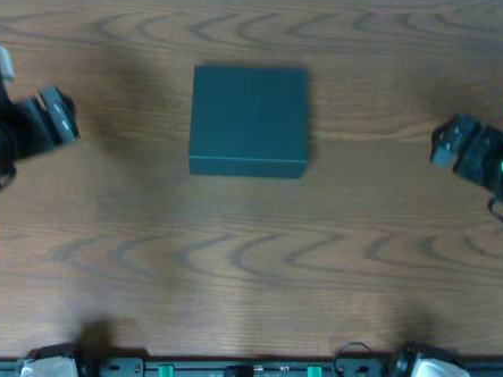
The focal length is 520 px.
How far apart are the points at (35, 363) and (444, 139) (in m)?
0.581
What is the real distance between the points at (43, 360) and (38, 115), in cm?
31.9
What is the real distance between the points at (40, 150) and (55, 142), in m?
0.019
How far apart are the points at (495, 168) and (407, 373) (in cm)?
30.2
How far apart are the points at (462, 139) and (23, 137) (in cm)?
51.4
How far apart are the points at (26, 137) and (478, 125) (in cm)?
52.7
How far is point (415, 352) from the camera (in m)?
0.690
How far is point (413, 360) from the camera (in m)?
0.685
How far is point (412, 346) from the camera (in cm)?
70.4
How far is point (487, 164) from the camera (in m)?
0.602
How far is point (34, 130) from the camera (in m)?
0.590
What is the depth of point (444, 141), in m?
0.626
